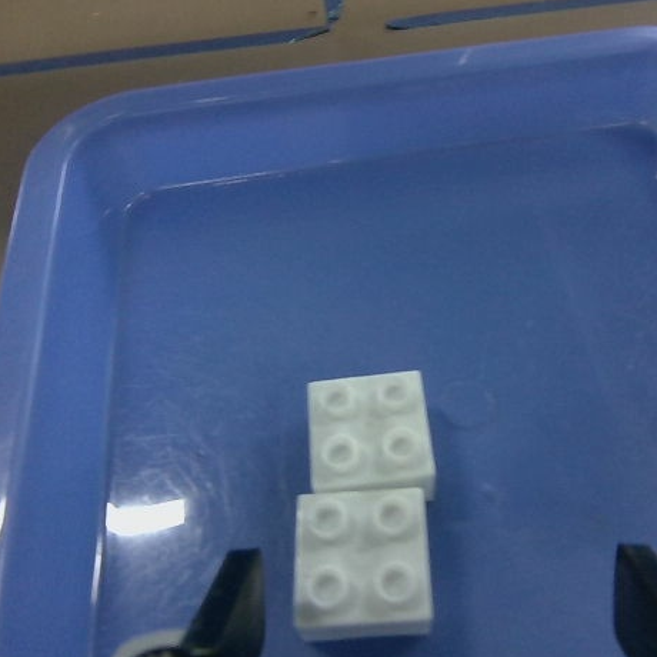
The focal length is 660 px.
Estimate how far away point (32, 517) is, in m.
0.167
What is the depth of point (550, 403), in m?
0.205
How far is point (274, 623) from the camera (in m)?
0.173
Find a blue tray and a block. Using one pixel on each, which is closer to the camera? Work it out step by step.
Blue tray: at (579, 227), depth ~ 24.4 cm
Block: at (363, 582), depth ~ 15.8 cm
Comparison: 15.8 < 24.4
Closer: block
